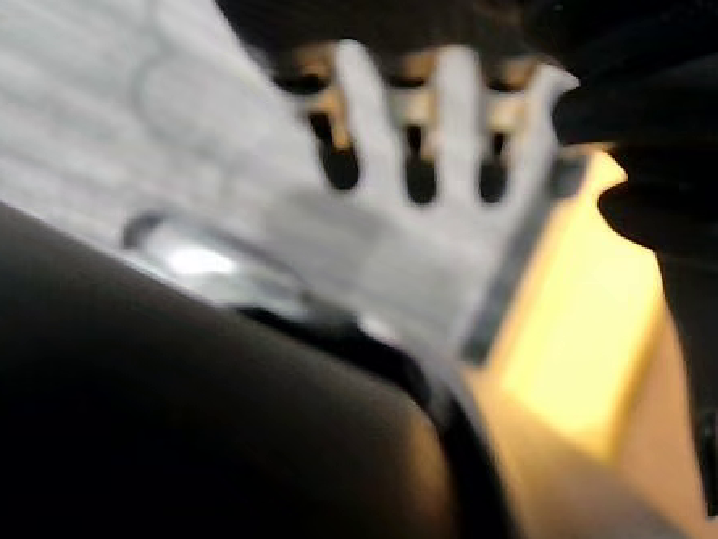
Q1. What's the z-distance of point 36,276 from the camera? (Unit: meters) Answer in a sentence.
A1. The camera is separated from point 36,276 by 0.100 m.

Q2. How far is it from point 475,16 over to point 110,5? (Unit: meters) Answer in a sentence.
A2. The distance from point 475,16 to point 110,5 is 0.571 m.

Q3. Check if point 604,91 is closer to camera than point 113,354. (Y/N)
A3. Y

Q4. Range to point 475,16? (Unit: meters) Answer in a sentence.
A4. The camera is separated from point 475,16 by 0.085 m.

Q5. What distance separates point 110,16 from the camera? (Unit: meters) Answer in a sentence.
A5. Point 110,16 sits 0.544 m from the camera.

